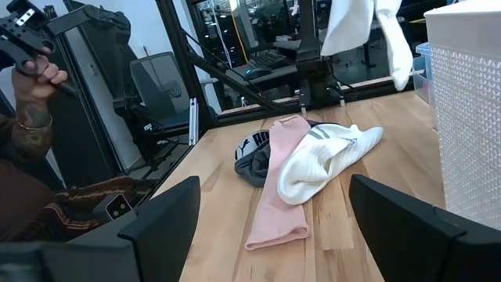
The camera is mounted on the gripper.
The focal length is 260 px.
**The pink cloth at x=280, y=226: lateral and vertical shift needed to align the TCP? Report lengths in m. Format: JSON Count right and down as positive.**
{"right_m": 0.024, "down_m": 0.163}

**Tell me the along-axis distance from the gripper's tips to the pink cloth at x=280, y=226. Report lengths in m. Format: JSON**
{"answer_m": 0.175}

